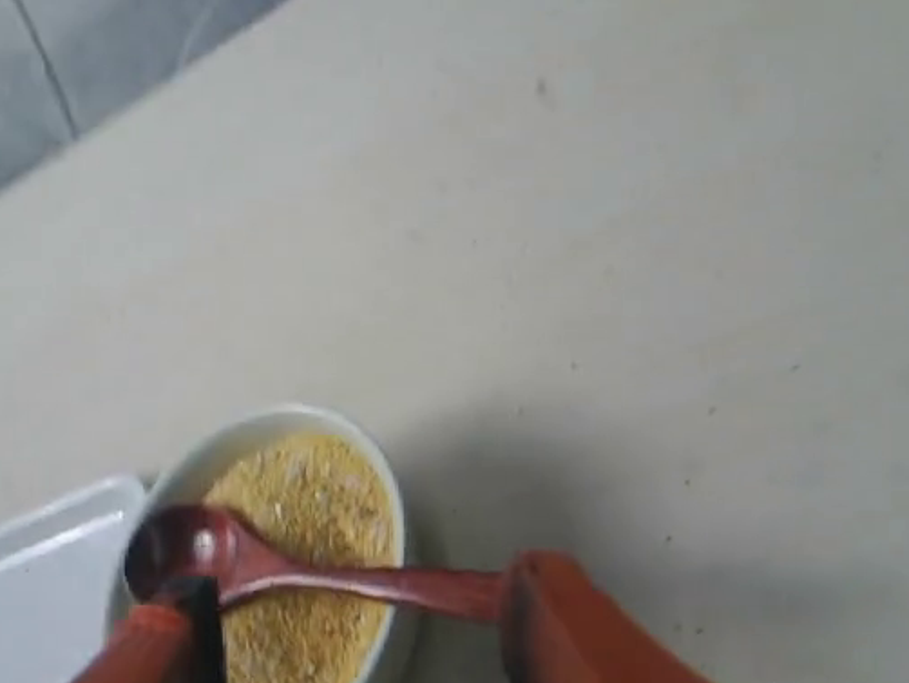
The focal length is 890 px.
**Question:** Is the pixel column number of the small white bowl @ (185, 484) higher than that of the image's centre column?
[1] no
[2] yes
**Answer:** 1

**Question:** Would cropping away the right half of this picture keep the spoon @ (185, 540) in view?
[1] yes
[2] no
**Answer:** 1

